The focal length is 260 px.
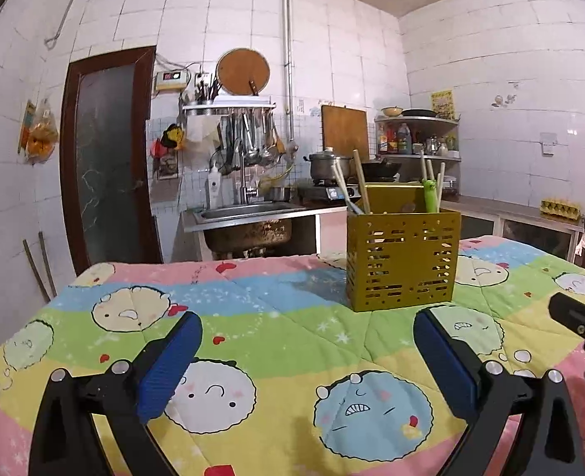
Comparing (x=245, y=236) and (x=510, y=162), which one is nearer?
(x=245, y=236)

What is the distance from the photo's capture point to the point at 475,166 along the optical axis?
5.484ft

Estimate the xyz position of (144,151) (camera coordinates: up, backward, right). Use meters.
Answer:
(0.526, -1.323, -0.902)

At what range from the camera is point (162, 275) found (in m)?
0.45

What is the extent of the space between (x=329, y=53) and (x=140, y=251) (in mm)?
2017

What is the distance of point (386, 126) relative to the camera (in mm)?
1981

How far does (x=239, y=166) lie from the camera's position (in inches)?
58.61

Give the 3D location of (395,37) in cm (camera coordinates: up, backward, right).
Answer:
(208.8, -191.7, 103.3)

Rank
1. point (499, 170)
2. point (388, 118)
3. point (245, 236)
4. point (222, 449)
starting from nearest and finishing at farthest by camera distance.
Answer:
point (222, 449) < point (245, 236) < point (499, 170) < point (388, 118)

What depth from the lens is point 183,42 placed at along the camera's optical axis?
1.22 m

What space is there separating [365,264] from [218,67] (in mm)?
1650

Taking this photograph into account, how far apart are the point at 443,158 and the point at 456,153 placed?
0.547 feet

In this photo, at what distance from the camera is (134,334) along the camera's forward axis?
0.27 m

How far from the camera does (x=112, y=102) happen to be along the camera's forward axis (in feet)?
3.79

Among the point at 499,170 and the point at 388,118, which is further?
the point at 388,118

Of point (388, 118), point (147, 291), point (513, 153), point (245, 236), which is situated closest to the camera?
point (147, 291)

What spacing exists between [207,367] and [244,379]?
43mm

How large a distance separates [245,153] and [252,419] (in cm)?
148.7

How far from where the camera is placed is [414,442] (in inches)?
4.93

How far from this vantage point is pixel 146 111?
1.26 metres

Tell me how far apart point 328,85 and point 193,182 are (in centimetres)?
123.4

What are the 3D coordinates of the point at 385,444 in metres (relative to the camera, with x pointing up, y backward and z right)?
(-0.147, -0.131, 0.064)

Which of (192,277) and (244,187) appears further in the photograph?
(244,187)
